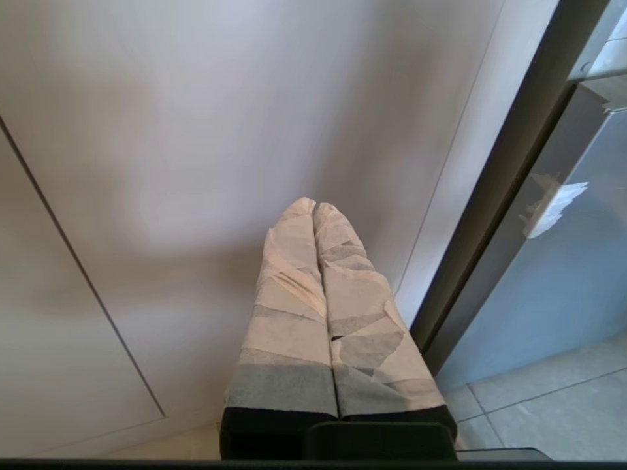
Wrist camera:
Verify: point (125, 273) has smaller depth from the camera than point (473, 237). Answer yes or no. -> yes
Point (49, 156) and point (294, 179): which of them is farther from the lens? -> point (294, 179)
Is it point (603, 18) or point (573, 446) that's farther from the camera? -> point (573, 446)
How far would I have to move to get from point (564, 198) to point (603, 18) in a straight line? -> 198 mm
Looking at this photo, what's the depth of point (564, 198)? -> 554 mm
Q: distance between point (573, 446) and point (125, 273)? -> 1063 mm
